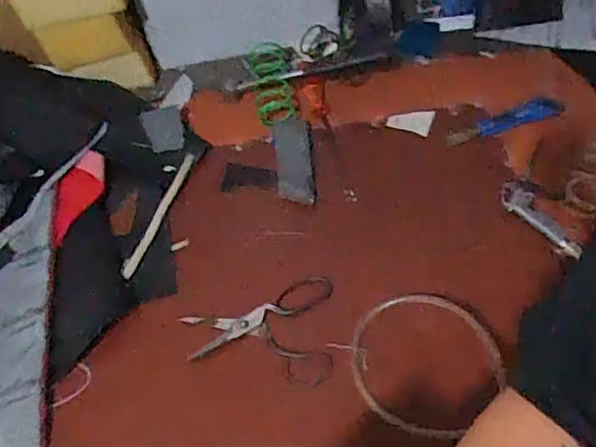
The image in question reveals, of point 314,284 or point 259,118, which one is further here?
point 259,118

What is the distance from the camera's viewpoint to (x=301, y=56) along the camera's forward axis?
36.98 inches

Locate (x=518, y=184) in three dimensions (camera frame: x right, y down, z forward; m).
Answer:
(0.297, -0.053, 0.784)

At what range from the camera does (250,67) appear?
3.108ft

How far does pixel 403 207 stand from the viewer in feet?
2.692

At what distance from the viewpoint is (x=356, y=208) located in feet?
2.694

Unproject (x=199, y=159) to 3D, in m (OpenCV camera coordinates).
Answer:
(-0.144, -0.094, 0.864)

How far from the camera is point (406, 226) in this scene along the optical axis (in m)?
0.807

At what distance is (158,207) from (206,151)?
11.7 cm

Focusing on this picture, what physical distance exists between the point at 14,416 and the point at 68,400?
63 millimetres

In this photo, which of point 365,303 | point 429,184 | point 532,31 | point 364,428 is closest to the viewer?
point 364,428

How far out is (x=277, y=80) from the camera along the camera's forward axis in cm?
90.4

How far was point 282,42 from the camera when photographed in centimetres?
106.2

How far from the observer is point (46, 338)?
0.710 m

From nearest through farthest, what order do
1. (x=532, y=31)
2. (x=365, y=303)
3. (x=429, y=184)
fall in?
(x=365, y=303) < (x=429, y=184) < (x=532, y=31)

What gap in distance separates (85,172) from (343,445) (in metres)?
0.495

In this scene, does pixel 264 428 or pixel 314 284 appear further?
pixel 314 284

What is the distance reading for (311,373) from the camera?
67.9 cm

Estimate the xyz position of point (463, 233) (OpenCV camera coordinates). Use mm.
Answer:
(217, 13, 769)

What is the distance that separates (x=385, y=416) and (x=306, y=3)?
655 mm

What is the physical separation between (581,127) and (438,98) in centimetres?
21.9

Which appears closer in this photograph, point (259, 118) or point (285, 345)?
point (285, 345)

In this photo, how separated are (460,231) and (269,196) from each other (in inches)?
10.33
